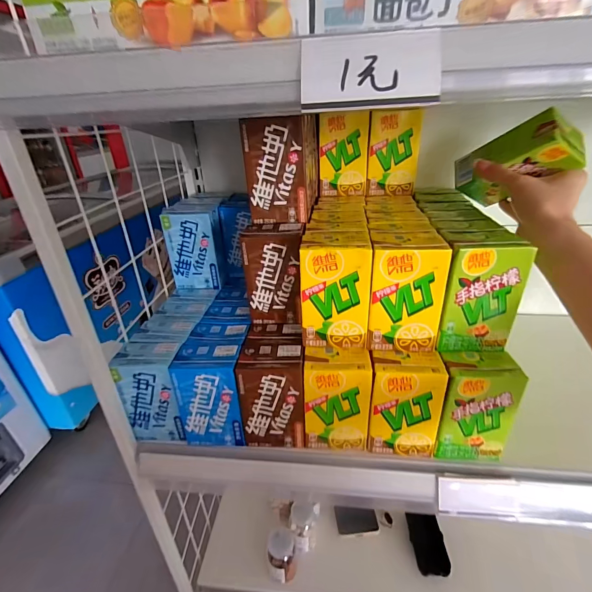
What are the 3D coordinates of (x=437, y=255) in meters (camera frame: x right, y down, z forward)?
(0.120, -0.034, 0.282)

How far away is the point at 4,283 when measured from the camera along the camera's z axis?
3.516 ft

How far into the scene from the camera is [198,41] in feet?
0.767

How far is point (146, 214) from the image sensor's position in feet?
1.321

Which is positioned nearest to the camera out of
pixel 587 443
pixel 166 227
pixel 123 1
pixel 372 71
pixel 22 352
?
pixel 372 71

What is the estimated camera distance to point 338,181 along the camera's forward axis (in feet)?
1.532

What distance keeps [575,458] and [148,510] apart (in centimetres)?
70.6

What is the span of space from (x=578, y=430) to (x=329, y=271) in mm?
619

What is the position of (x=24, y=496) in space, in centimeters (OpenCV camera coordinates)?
(-96.0, 71.1, 118.5)

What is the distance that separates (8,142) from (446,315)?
1.194ft

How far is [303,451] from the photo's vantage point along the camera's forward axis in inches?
14.09

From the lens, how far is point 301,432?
348mm

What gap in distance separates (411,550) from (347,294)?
1.740 feet

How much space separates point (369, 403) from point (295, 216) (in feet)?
0.684

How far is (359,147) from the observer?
44.4 cm

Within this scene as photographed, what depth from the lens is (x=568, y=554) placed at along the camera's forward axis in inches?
23.43

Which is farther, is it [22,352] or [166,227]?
[22,352]

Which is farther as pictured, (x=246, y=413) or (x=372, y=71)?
(x=246, y=413)

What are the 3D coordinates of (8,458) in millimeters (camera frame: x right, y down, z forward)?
(-958, 542, 1113)

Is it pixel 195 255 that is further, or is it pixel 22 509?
pixel 22 509

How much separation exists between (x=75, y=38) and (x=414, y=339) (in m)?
0.360

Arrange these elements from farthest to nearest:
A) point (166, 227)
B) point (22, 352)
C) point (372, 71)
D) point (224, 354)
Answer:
point (22, 352) > point (166, 227) > point (224, 354) > point (372, 71)

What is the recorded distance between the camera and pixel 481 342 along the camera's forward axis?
1.048ft
